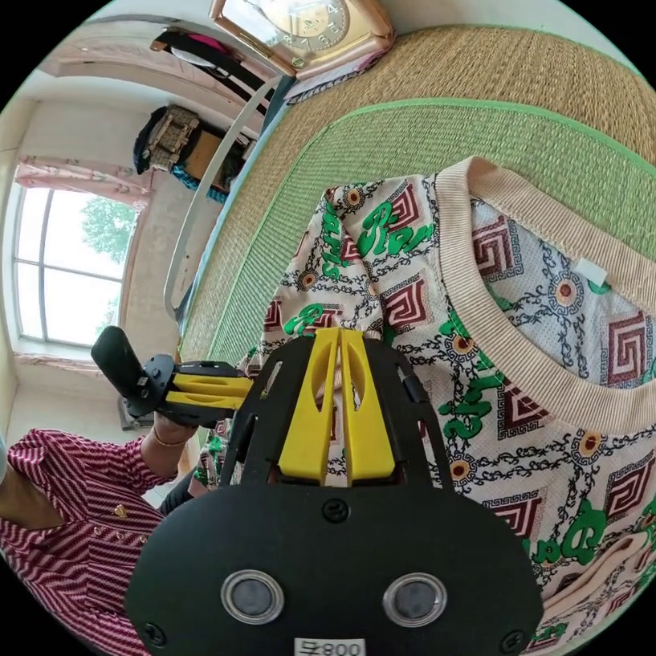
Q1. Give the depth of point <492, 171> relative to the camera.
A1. about 9.7 cm

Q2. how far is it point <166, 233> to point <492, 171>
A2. about 301.9 cm

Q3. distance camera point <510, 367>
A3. about 8.6 cm

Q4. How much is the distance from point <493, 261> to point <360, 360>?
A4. about 8.9 cm

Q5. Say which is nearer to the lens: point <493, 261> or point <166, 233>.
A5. point <493, 261>

